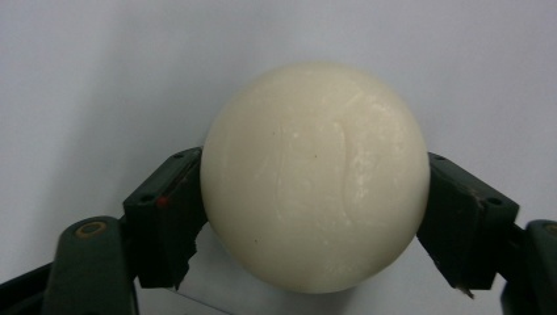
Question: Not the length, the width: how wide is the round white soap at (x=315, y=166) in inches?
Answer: 2.4 inches.

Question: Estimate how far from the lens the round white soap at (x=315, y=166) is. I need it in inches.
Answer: 2.7 inches.

